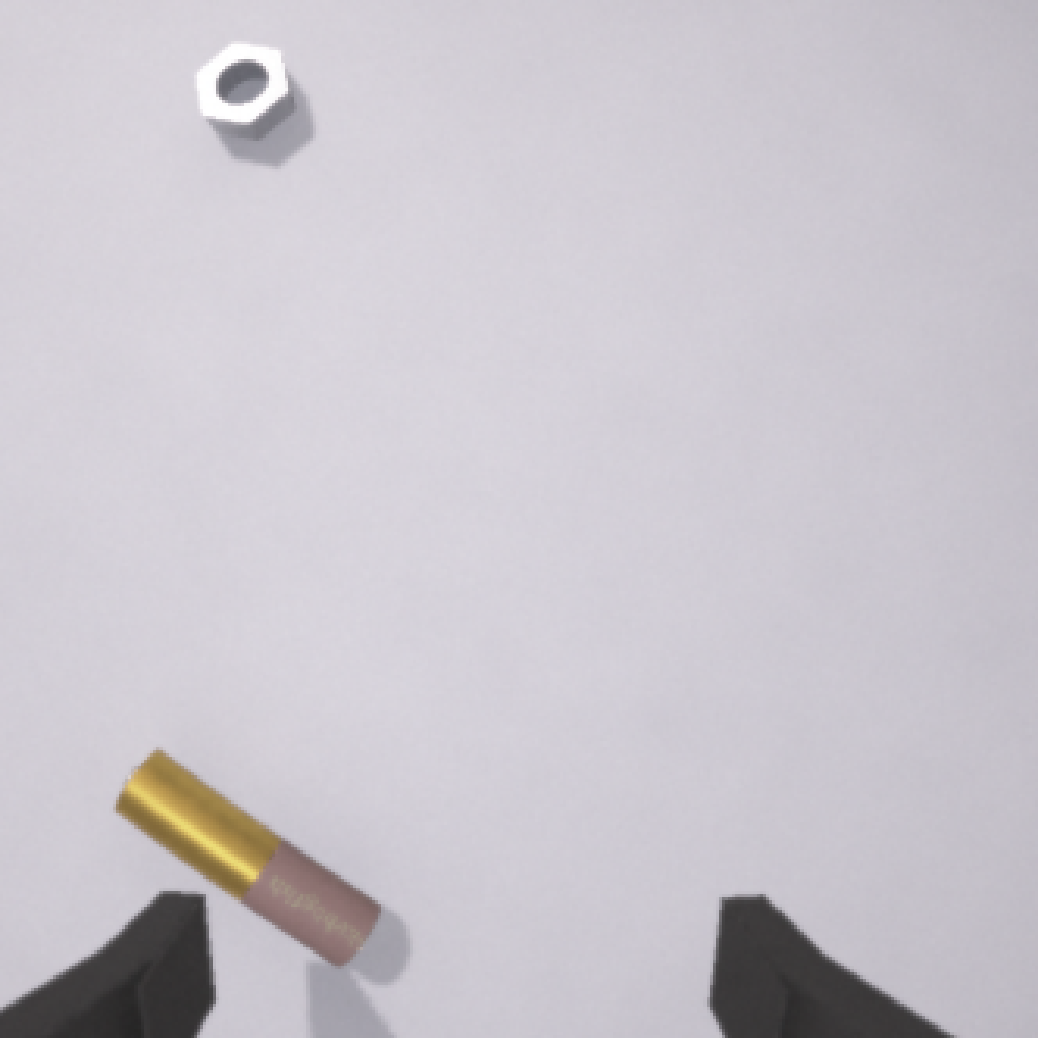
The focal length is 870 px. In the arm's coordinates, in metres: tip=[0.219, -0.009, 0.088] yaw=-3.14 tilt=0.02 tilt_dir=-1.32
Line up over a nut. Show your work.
Nut: pixel (232, 76)
Where the gripper would land: (464, 877)
Error right in the picture ≈ -0.044 m
Error up in the picture ≈ 0.152 m
Picture right, in the arm's axes = (cos(yaw), sin(yaw)) = (cos(-3.14), sin(-3.14)) = (-1.000, -0.002)
Picture up, in the arm's axes = (-sin(yaw), cos(yaw)) = (0.002, -1.000)
Move = error right × picture right + error up × picture up = -0.044 × (-1.000, -0.002) + 0.152 × (0.002, -1.000) = (0.044, -0.152) m
Goal = tip + move = (0.219, -0.009) + (0.044, -0.152) = (0.263, -0.161) m
Length of the move = √(0.044² + (-0.152)²) = 0.158 m
Lined up before moving (within 0.02 m)? 0.158 ≥ 0.02, so no
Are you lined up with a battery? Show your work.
Battery: pixel (248, 858)
Where the gripper would land: (464, 877)
Error right in the picture ≈ -0.037 m
Error up in the picture ≈ 0.008 m
Picture right, in the arm's axes = (cos(yaw), sin(yaw)) = (cos(-3.14), sin(-3.14)) = (-1.000, -0.002)
Picture up, in the arm's axes = (-sin(yaw), cos(yaw)) = (0.002, -1.000)
Move = error right × picture right + error up × picture up = -0.037 × (-1.000, -0.002) + 0.008 × (0.002, -1.000) = (0.037, -0.008) m
Goal = tip + move = (0.219, -0.009) + (0.037, -0.008) = (0.256, -0.017) m
Length of the move = √(0.037² + (-0.008)²) = 0.038 m
Lined up (within 0.02 m)? 0.038 ≥ 0.02, so no
